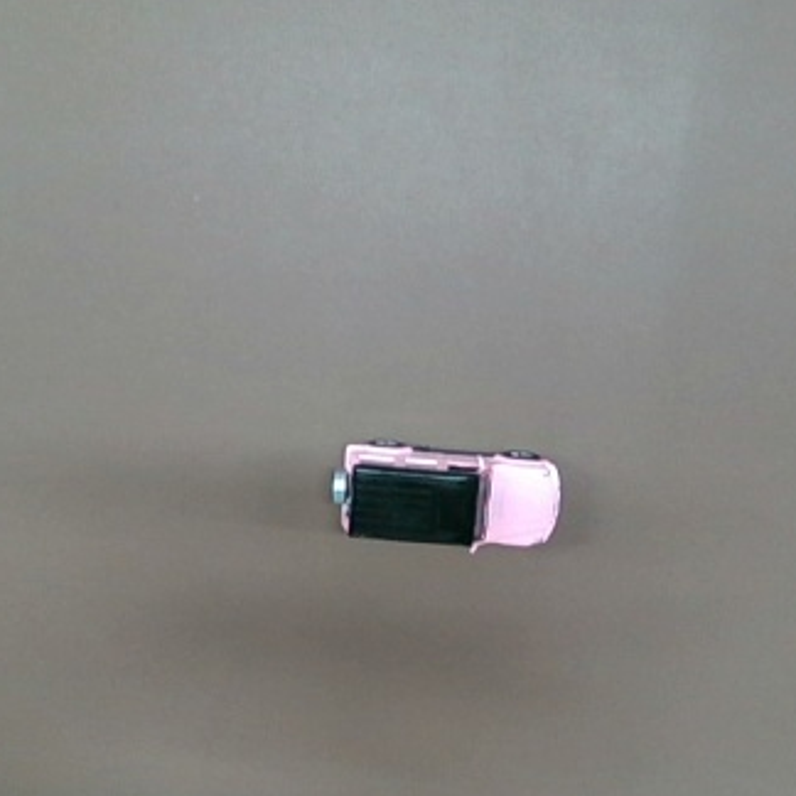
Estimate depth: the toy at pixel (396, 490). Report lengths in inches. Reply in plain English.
The toy at pixel (396, 490) lies at roughly 21.2 inches from the camera.

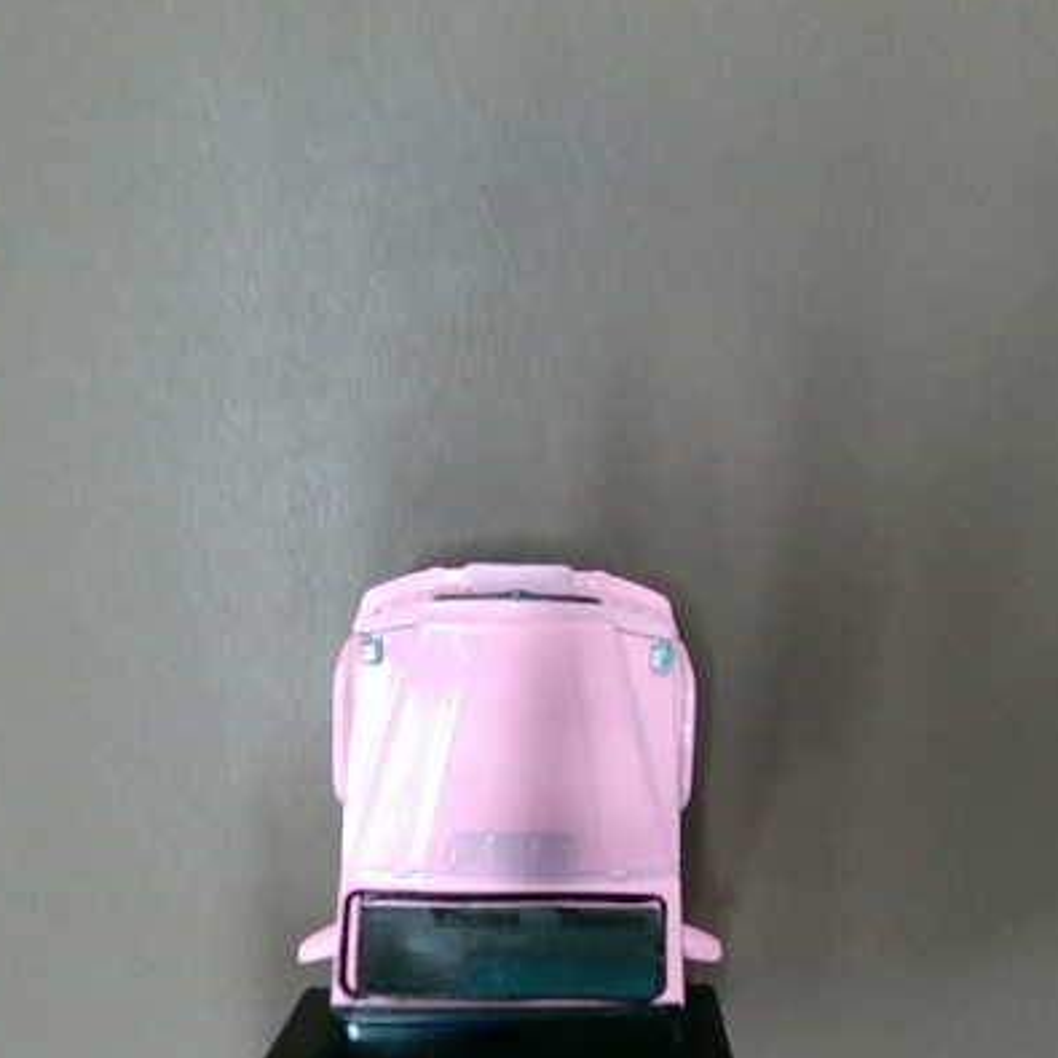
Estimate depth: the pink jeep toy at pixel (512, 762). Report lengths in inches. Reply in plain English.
The pink jeep toy at pixel (512, 762) lies at roughly 5.3 inches from the camera.

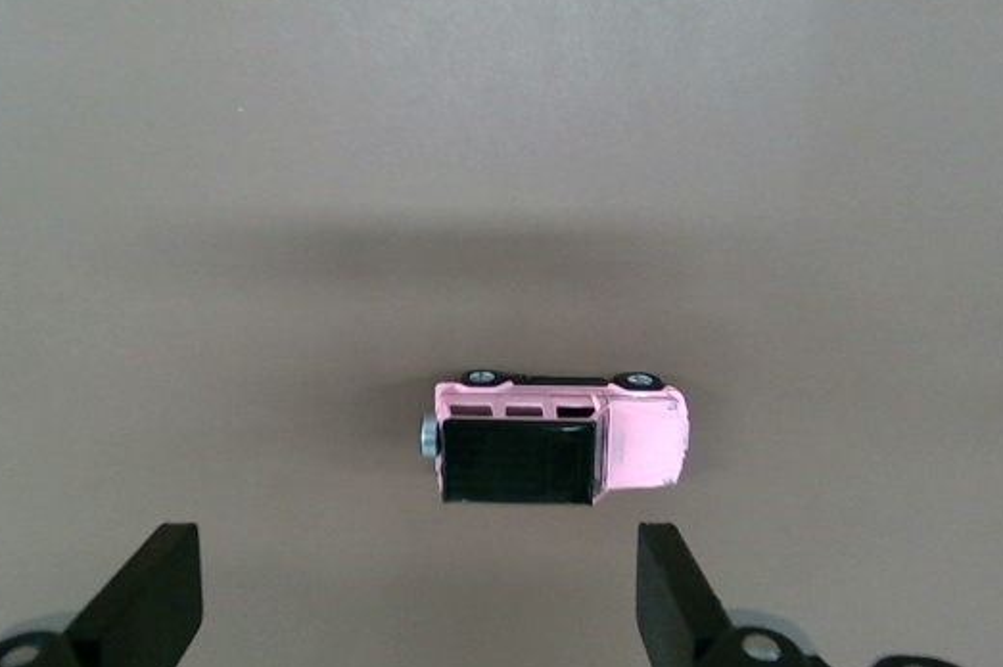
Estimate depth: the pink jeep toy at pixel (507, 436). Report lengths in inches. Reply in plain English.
The pink jeep toy at pixel (507, 436) lies at roughly 13.2 inches from the camera.

